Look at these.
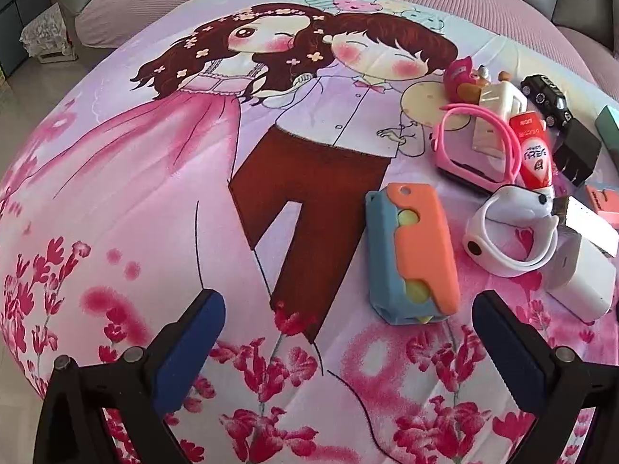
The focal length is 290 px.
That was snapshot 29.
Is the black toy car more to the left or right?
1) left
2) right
2)
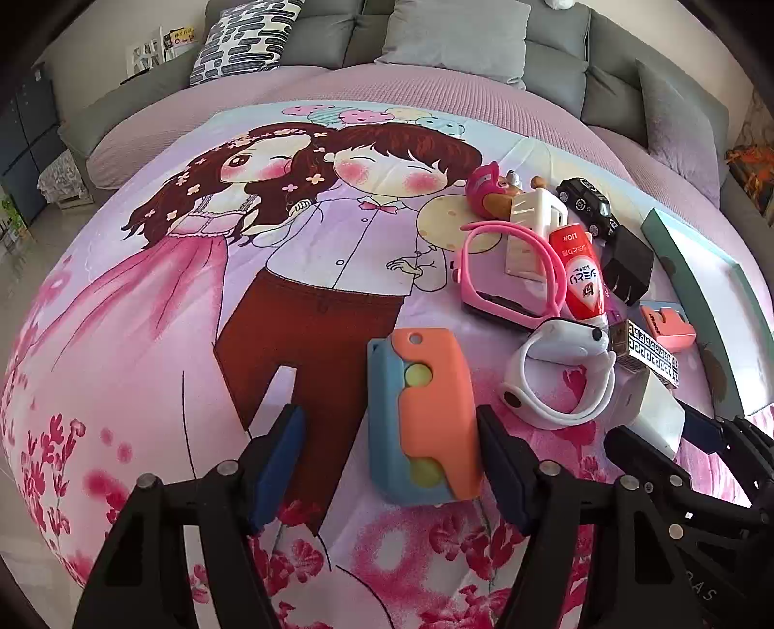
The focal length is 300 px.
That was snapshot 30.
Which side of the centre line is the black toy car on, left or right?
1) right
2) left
1)
